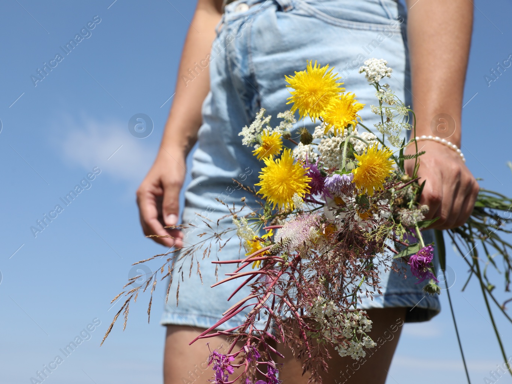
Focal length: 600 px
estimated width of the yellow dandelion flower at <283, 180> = 4.8cm.
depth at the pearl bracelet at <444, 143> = 64.6cm.
